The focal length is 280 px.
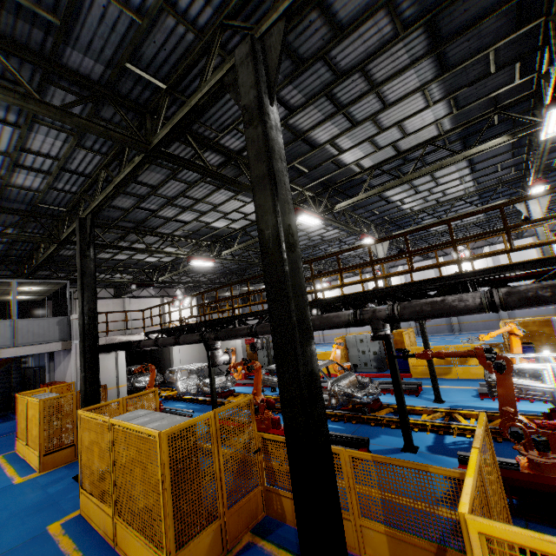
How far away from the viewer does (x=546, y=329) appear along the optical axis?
12.4 m

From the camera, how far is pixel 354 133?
8805 millimetres

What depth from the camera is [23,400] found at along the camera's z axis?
10.9m

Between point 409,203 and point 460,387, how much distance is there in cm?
971

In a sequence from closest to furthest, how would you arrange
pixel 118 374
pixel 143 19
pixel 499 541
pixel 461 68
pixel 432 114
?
pixel 499 541 → pixel 143 19 → pixel 461 68 → pixel 432 114 → pixel 118 374

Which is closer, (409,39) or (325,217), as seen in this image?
(409,39)

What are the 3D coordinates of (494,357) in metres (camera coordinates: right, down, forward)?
(4.14, 1.52, 5.31)

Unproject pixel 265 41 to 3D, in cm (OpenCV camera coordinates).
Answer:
(-19, -365, 428)

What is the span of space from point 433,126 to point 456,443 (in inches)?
369

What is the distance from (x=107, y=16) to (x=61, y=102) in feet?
8.32

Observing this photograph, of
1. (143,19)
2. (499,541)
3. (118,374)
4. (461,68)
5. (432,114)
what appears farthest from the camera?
(118,374)

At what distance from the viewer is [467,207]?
1762 cm

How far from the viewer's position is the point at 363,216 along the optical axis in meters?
16.8

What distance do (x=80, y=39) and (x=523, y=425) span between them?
10.7 m

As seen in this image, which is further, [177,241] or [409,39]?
[177,241]

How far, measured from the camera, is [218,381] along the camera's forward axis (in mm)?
15375

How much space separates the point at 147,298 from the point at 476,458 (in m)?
30.6

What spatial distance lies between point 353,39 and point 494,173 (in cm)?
1134

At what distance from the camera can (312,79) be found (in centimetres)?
659

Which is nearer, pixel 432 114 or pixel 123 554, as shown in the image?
pixel 123 554

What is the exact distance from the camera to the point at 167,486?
4.20m

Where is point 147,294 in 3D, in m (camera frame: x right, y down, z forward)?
(-13.64, 1.68, 29.00)

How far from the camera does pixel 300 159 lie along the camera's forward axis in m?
9.70
